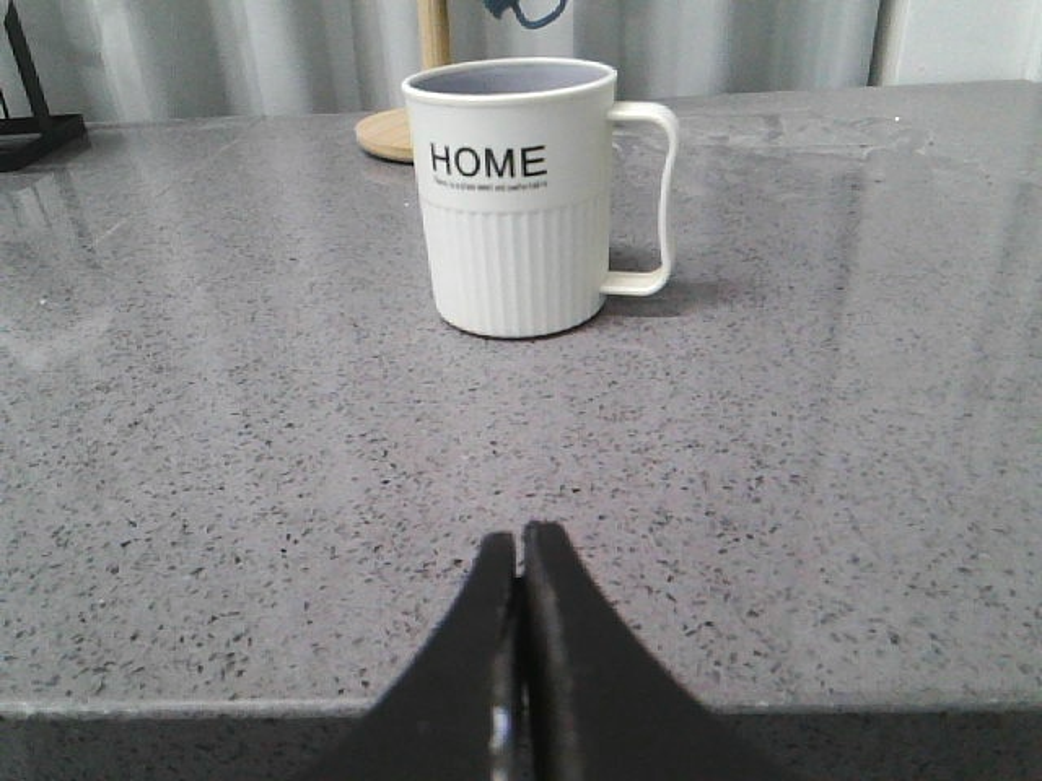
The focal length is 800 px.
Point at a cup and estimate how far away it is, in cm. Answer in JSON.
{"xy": [521, 194], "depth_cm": 29.8}
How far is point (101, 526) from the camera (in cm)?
23.9
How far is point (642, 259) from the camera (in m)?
0.402
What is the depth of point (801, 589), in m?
0.206
